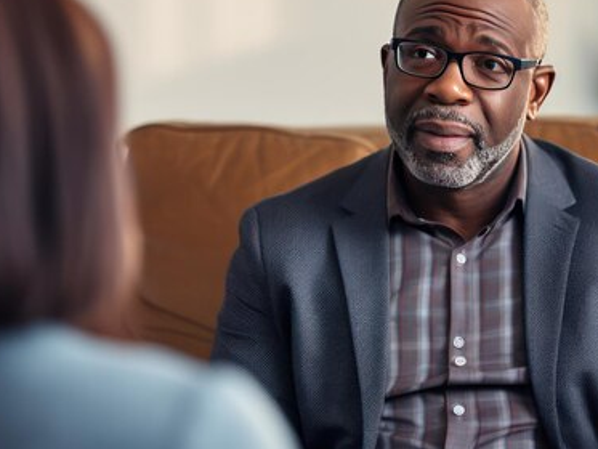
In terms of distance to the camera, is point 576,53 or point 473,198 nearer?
point 473,198

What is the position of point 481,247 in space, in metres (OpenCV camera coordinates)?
(0.27, 0.03, 2.04)

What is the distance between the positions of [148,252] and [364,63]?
72.5 inches

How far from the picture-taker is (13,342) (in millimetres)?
684

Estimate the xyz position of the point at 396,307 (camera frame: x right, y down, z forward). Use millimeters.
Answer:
(141, 119, 2023)

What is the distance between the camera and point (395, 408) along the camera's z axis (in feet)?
6.48

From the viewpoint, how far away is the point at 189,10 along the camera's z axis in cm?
388

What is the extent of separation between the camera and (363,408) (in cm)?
195

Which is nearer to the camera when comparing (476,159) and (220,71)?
(476,159)

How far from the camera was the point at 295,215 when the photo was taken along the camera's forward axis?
82.4 inches

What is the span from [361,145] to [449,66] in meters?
0.44

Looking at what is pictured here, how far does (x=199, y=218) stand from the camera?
7.75 feet

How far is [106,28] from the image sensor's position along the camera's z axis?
75 cm

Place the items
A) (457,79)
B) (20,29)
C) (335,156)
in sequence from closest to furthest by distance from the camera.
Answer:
(20,29) < (457,79) < (335,156)

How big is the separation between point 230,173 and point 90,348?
1711 millimetres

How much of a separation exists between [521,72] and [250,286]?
0.50m

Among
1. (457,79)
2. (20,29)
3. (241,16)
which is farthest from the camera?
(241,16)

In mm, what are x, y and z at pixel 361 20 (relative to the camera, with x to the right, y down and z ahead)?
(182, -594, 4076)

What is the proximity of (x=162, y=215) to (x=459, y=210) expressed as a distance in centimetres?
56

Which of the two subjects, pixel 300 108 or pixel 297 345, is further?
pixel 300 108

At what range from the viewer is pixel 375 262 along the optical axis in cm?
203

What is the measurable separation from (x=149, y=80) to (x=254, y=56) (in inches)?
12.5

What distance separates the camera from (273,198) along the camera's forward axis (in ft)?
6.96
